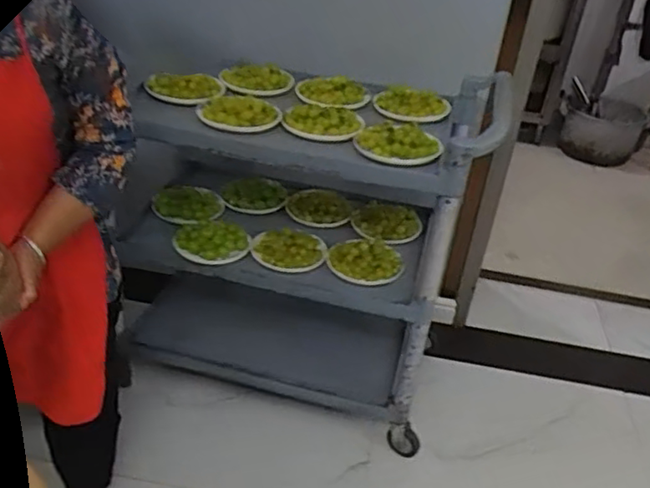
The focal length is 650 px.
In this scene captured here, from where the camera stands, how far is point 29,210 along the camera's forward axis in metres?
1.024

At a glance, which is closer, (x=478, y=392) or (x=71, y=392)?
(x=71, y=392)

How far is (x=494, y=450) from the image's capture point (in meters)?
1.853

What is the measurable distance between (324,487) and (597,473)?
2.520ft

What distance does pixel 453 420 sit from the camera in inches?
75.42

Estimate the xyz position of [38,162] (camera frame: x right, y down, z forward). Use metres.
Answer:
(-0.452, -0.129, 1.023)

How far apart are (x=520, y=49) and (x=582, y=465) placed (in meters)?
1.242

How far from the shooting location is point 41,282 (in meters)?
1.037

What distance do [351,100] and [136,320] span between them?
104.6 cm

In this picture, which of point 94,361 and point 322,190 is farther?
point 322,190

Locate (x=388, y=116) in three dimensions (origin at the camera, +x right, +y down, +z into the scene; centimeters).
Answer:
(15.8, -31.6, 160.5)

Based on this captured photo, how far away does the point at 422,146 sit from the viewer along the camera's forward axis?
4.741 ft

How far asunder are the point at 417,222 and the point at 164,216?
705 mm

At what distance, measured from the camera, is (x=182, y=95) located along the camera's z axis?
159.2 cm

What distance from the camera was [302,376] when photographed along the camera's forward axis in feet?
5.991

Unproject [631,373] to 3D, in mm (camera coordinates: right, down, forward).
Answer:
(1020, 430, 2159)

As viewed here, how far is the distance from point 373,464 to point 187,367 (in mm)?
593

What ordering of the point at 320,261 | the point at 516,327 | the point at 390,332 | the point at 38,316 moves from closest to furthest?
1. the point at 38,316
2. the point at 320,261
3. the point at 390,332
4. the point at 516,327

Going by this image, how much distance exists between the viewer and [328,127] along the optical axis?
1.488 m

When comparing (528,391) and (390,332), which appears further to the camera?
(528,391)

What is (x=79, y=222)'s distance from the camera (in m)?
1.058

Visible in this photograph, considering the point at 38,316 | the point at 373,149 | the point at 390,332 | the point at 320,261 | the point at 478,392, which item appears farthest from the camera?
the point at 478,392

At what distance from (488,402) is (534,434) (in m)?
0.163
